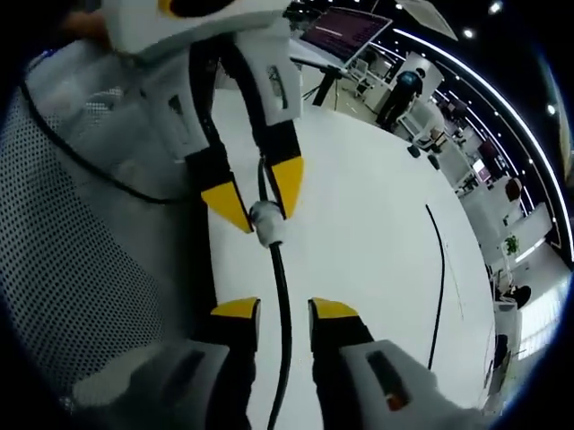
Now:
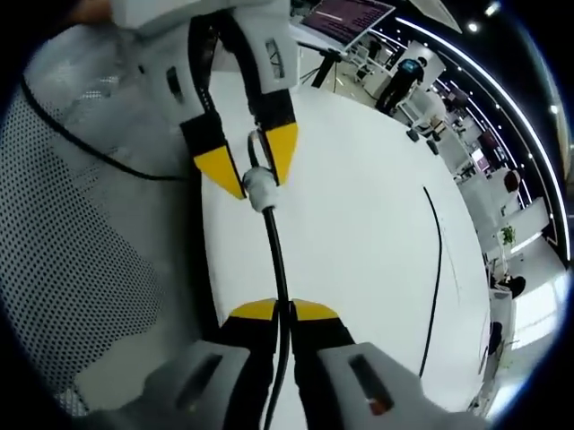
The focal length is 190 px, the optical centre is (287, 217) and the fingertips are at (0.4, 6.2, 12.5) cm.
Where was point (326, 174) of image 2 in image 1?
[329, 197]
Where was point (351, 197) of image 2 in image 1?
[353, 219]
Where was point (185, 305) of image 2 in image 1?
[188, 320]
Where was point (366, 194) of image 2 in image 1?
[368, 215]
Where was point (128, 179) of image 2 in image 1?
[133, 200]
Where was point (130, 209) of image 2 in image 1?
[135, 228]
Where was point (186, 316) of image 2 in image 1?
[190, 330]
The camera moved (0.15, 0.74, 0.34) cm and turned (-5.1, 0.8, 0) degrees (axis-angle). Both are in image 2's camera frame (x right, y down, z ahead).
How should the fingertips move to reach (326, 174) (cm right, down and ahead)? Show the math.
Match in image 1: (329, 197)
Lens distortion: small
Without the rotation = (329, 197) rotated by (5.1, -0.8, 0) degrees = (327, 180)
Disparity in y = 180 − 174 = 6 px, too small to triangulate
Estimated depth ≈ 30.2 cm
Right of the camera ≈ 6.4 cm
Down from the camera ≈ -7.1 cm
Offset = (right, down, depth) − fingertips = (6.4, -7.1, 30.2) − (0.4, 6.2, 12.5) = (6.0, -13.3, 17.7) cm
If I closed now, would that point be between the fingertips? no
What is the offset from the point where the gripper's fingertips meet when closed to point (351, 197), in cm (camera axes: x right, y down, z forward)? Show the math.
Match in image 1: (353, 219)
Lens distortion: small
Without the rotation = (353, 219) rotated by (5.1, -0.8, 0) degrees = (350, 202)
Disparity in y = 202 − 197 = 5 px, too small to triangulate
Estimated depth ≈ 30.0 cm
Right of the camera ≈ 10.5 cm
Down from the camera ≈ -3.3 cm
Offset = (right, down, depth) − fingertips = (10.5, -3.3, 30.0) − (0.4, 6.2, 12.5) = (10.1, -9.5, 17.5) cm
If I closed now, would that point be between the fingertips? no
